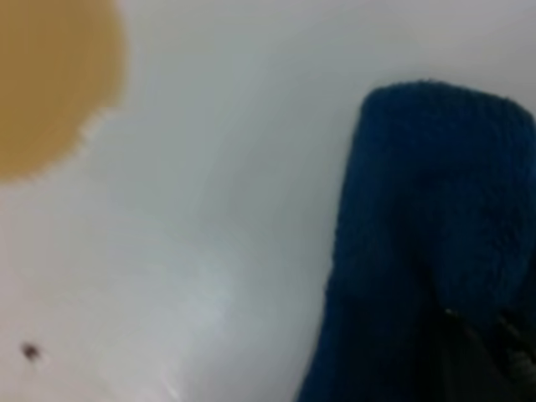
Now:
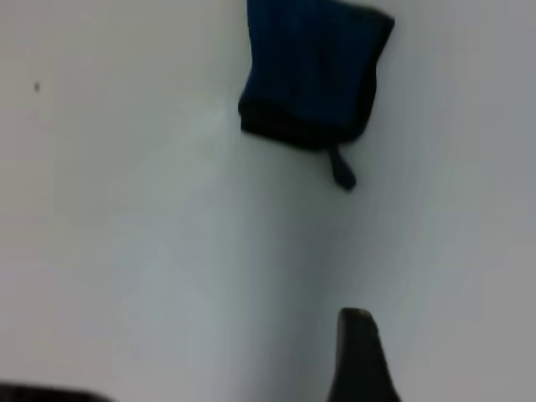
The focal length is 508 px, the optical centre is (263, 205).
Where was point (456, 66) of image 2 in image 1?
out of view
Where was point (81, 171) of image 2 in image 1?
out of view
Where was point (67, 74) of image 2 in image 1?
[110, 345]
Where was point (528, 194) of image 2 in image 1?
out of view
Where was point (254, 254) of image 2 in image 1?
out of view
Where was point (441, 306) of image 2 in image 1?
out of view
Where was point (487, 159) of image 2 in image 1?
out of view
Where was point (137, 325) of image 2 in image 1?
out of view
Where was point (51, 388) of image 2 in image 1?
out of view
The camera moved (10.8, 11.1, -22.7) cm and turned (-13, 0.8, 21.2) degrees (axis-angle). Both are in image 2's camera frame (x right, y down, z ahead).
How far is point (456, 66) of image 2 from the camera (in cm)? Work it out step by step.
Match in image 1: out of view, so can't triangulate
Estimated depth ≈ 39.1 cm
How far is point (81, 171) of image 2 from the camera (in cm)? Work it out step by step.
Match in image 1: out of view, so can't triangulate
Estimated depth ≈ 37.4 cm
